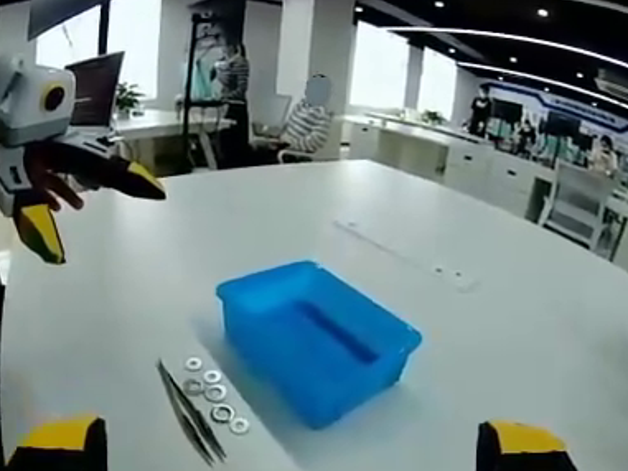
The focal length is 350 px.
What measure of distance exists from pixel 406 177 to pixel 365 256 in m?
0.700

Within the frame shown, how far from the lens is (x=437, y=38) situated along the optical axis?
5.148 meters

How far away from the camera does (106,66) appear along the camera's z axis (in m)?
0.782

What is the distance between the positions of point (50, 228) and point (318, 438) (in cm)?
26.6

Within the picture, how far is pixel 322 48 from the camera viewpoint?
12.951 feet

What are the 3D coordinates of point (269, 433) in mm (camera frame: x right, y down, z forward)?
(-33, 153, 237)

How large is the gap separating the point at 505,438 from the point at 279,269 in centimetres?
31.1

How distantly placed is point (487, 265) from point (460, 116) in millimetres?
5917

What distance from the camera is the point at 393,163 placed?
10.840ft

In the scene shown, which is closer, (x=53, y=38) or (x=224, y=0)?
(x=224, y=0)

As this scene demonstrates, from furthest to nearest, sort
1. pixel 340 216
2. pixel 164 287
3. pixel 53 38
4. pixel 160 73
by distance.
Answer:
1. pixel 160 73
2. pixel 53 38
3. pixel 340 216
4. pixel 164 287

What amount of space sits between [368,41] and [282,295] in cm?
549.0

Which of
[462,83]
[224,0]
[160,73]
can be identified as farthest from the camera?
[462,83]

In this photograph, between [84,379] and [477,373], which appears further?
[477,373]

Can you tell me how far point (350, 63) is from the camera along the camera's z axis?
13.922 feet

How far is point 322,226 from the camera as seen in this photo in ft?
2.124

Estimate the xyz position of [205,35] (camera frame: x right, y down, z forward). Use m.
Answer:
(-0.635, -1.236, 1.797)

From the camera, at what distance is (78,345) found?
284 millimetres

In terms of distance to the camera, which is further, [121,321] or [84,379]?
[121,321]

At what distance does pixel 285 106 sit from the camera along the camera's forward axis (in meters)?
3.482

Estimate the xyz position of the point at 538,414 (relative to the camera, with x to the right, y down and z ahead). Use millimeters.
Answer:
(231, 172, 264)

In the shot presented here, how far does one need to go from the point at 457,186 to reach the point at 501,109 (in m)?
2.618

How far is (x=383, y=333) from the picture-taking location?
0.321 meters
